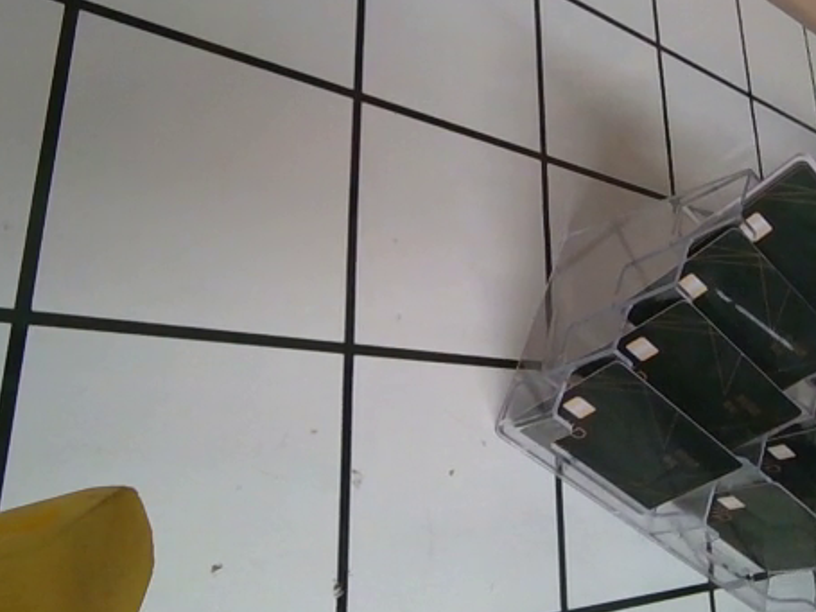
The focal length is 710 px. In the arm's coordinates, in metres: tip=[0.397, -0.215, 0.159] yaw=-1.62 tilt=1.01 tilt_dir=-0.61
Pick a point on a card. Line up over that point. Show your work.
Card: at (628, 437)
Where the gripper would land: (159, 517)
Error right in the image ≈ 0.165 m
Error up in the image ≈ 0.031 m
Image right, in the arm's axes = (cos(yaw), sin(yaw)) = (cos(-1.62), sin(-1.62)) = (-0.049, -0.999)
Image up, in the arm's axes = (-sin(yaw), cos(yaw)) = (0.999, -0.049)
Move = error right · image right + error up · image up = 0.165 · (-0.049, -0.999) + 0.031 · (0.999, -0.049) = (0.023, -0.166) m
New position = tip + move = (0.397, -0.215) + (0.023, -0.166) = (0.420, -0.381) m
Distance to move = √(0.023² + (-0.166)²) = 0.168 m
Lined up already (within 0.02 m)? 0.168 ≥ 0.02, so no
